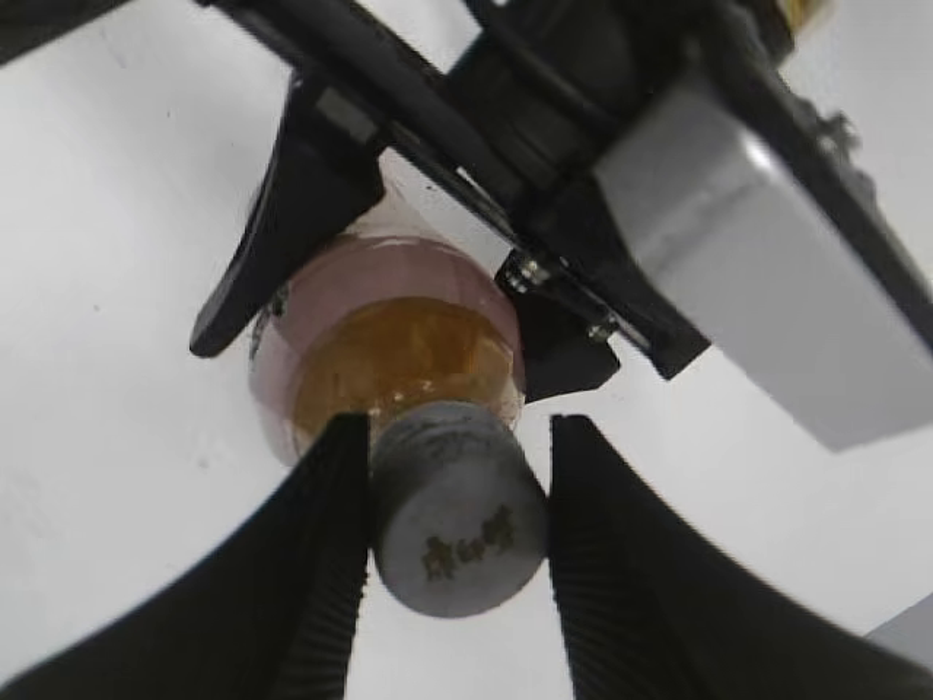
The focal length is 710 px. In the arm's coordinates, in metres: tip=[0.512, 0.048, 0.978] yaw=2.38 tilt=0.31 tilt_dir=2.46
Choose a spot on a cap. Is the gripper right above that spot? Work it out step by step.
Cap: pixel (459, 533)
Where the gripper would land: (463, 473)
Gap right in the image ~ -0.004 m
Gap up in the image ~ -0.003 m
Image right, in the arm's axes = (cos(yaw), sin(yaw)) = (cos(2.38), sin(2.38)) = (-0.724, 0.690)
Image up, in the arm's axes = (-sin(yaw), cos(yaw)) = (-0.690, -0.724)
Move = gap right * image right + gap up * image up = -0.004 * (-0.724, 0.690) + (-0.003) * (-0.690, -0.724) = (0.005, -0.001) m
Target = tip + move = (0.512, 0.048) + (0.005, -0.001) = (0.517, 0.047) m
Length of the move = sqrt(0.005**2 + (-0.001)**2) = 0.005 m
Lined up (within 0.02 m)? 0.005 < 0.02, so yes
